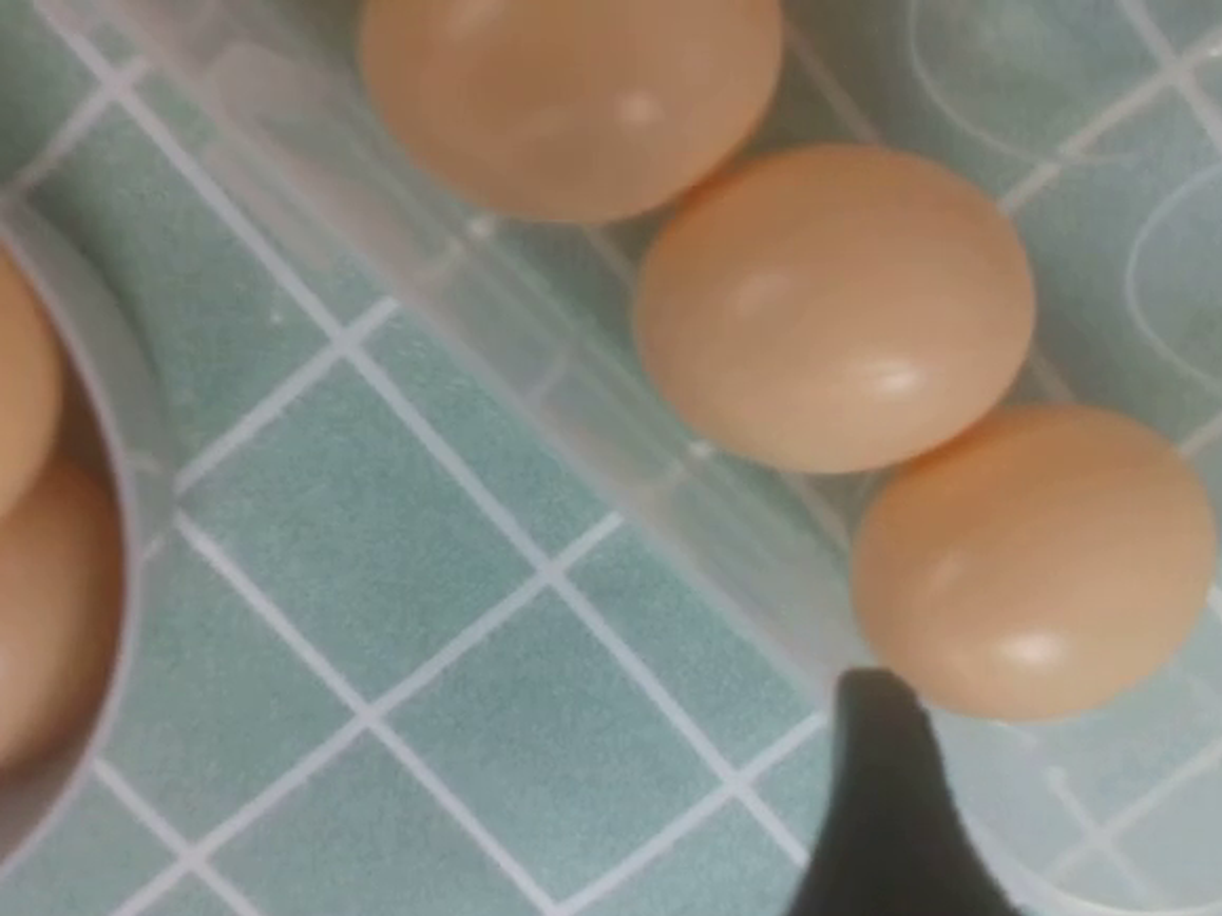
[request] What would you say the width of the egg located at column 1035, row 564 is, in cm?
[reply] 4.8 cm
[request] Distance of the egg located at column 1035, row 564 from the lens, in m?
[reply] 0.164 m
